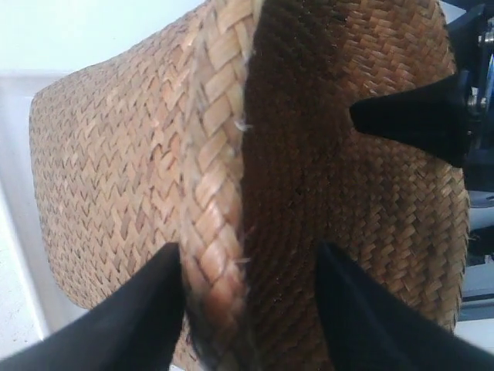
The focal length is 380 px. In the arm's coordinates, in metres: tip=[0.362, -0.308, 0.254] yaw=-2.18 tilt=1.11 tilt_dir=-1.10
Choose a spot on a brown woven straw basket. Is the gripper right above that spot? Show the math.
Brown woven straw basket: at (210, 139)
Where the gripper would land: (15, 342)
Gap right in the picture: about -0.041 m (as if seen from straight overhead; perspective puts the point's pixel right of the landing spot)
Gap up in the picture: about 0.014 m
Picture right, in the arm's axes = (cos(yaw), sin(yaw)) = (cos(-2.18), sin(-2.18)) = (-0.572, -0.820)
Picture up, in the arm's axes = (-sin(yaw), cos(yaw)) = (0.820, -0.572)
Move = gap right * picture right + gap up * picture up = -0.041 * (-0.572, -0.820) + 0.014 * (0.820, -0.572) = (0.035, 0.026) m
Target = tip + move = (0.362, -0.308) + (0.035, 0.026) = (0.397, -0.282) m
Distance to move = sqrt(0.035^2 + 0.026^2) = 0.044 m
Lined up (within 0.02 m)? 0.044 >= 0.02, so no
